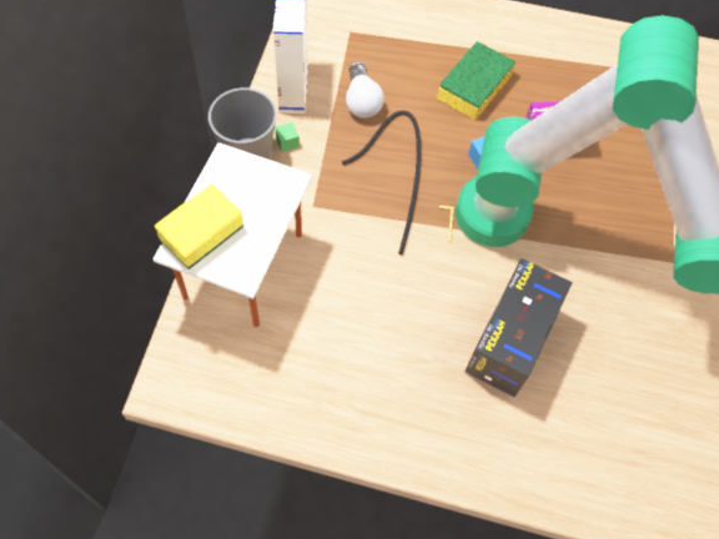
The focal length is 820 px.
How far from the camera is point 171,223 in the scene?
3.006ft

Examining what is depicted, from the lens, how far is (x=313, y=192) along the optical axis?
1.134 meters

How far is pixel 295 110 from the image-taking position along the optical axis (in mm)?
1186

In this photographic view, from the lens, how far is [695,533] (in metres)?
0.957

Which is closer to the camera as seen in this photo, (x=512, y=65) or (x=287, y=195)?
(x=287, y=195)

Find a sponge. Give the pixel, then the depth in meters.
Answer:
(200,226), 0.917 meters

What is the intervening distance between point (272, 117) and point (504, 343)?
42.3 centimetres

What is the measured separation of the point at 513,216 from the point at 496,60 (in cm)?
26.4

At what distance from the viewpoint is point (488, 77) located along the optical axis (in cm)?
119.4

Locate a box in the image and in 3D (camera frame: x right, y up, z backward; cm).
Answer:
(291, 45), at (-8.9, 29.2, -106.4)

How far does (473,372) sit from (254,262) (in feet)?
0.986

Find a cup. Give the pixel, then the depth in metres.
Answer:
(244,121), 1.137 metres

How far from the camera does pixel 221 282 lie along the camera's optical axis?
92.4 centimetres

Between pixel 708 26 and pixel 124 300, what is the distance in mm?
1926

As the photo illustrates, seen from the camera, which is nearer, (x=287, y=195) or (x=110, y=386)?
(x=287, y=195)

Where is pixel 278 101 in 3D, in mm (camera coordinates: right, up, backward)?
(-115, 240, -1169)

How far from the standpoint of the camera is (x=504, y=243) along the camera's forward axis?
1.099m

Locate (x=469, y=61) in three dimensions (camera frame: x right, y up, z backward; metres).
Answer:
(0.160, 0.303, -1.206)

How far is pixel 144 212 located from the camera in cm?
157.2

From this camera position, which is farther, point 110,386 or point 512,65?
point 110,386
